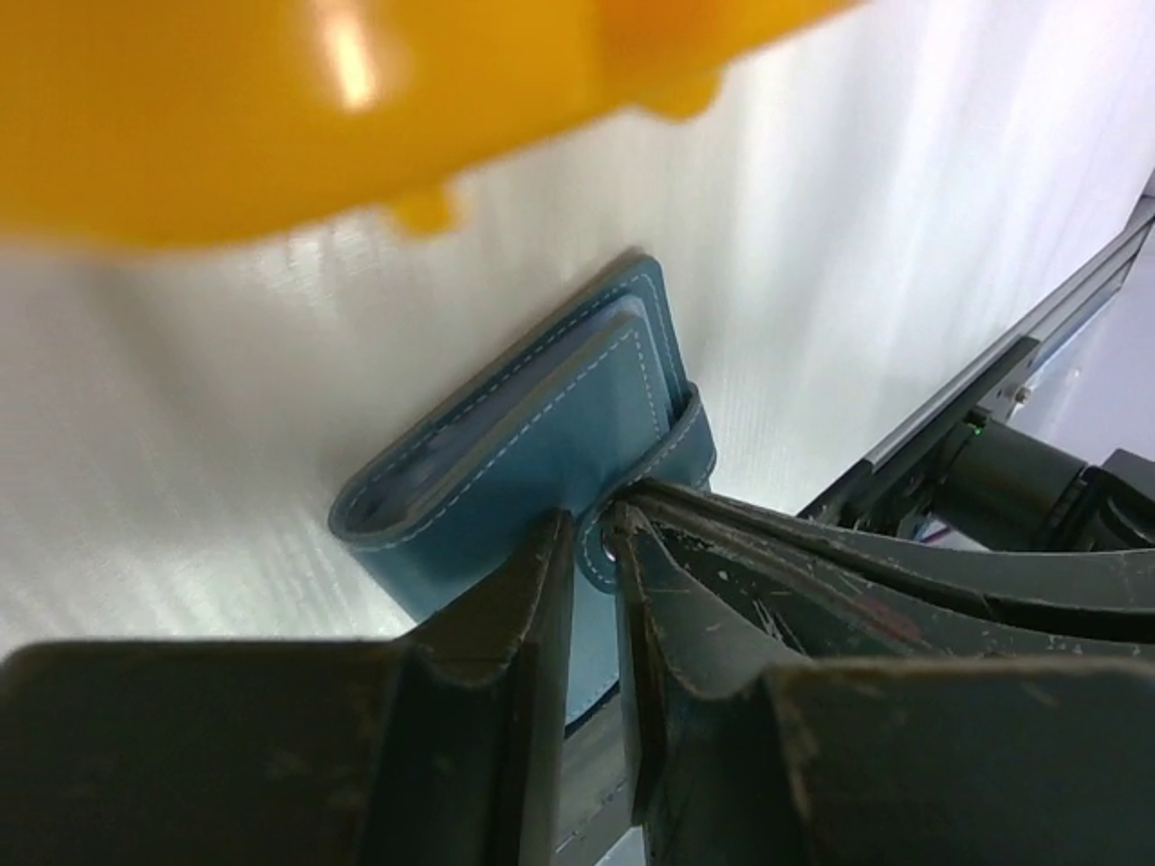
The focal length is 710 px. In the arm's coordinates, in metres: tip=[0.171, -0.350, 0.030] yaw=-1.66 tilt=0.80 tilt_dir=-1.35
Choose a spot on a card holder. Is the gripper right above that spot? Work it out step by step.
Card holder: at (587, 410)
Where the gripper would land: (532, 482)
Gap right in the image ~ 0.003 m
Gap up in the image ~ 0.025 m
Image right, in the arm's axes = (cos(yaw), sin(yaw)) = (cos(-1.66), sin(-1.66)) = (-0.089, -0.996)
Image up, in the arm's axes = (-sin(yaw), cos(yaw)) = (0.996, -0.089)
Move = gap right * image right + gap up * image up = 0.003 * (-0.089, -0.996) + 0.025 * (0.996, -0.089) = (0.025, -0.005) m
Target = tip + move = (0.171, -0.350) + (0.025, -0.005) = (0.196, -0.355) m
Length of the move = sqrt(0.025**2 + (-0.005)**2) = 0.025 m
Lined up (within 0.02 m)? 0.025 >= 0.02, so no
